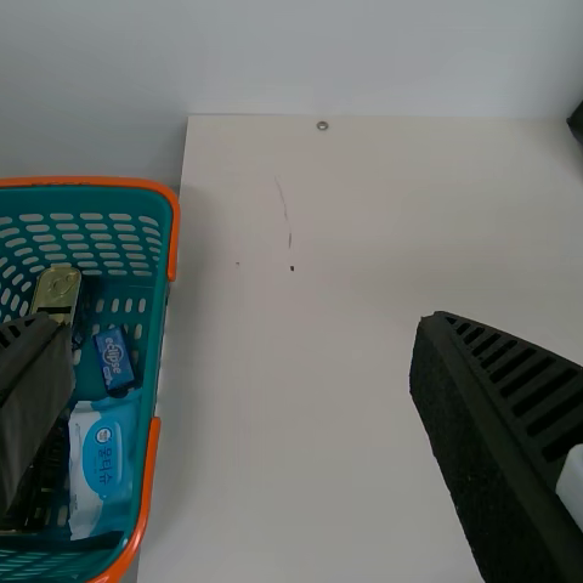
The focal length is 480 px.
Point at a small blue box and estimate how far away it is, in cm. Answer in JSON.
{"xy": [113, 360], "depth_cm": 57.1}
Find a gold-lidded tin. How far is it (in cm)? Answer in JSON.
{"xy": [60, 288], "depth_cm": 58.8}
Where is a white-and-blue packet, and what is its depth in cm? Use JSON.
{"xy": [101, 467], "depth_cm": 48.7}
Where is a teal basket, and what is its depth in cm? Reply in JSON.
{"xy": [154, 352], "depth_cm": 40.6}
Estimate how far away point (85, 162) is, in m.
0.661
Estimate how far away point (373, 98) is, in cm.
57.4
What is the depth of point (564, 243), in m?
0.520
